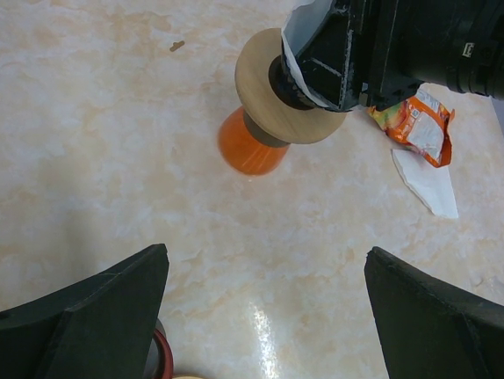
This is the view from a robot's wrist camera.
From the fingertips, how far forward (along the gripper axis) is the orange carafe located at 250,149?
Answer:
228 millimeters
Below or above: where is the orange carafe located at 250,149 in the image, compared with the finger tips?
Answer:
Above
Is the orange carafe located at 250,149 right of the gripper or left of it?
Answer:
Left
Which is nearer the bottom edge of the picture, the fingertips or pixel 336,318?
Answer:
Pixel 336,318
